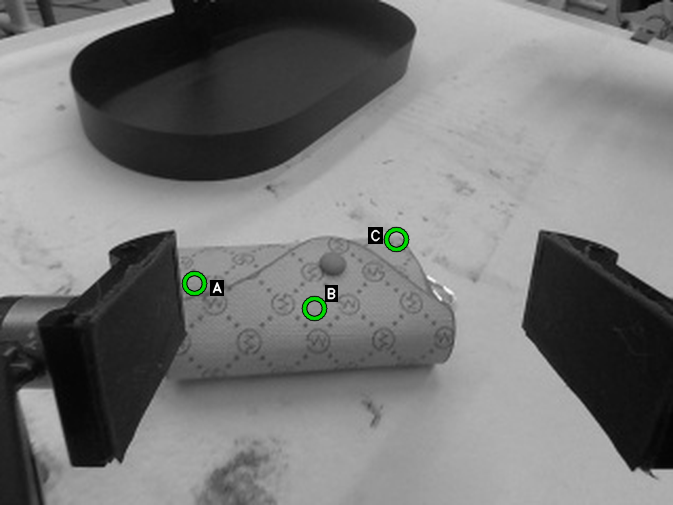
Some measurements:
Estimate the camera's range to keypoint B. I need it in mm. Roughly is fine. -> 167 millimeters
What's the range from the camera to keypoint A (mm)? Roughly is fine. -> 170 millimeters
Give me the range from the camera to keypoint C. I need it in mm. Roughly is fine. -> 211 millimeters
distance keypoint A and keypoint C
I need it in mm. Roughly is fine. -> 93 millimeters
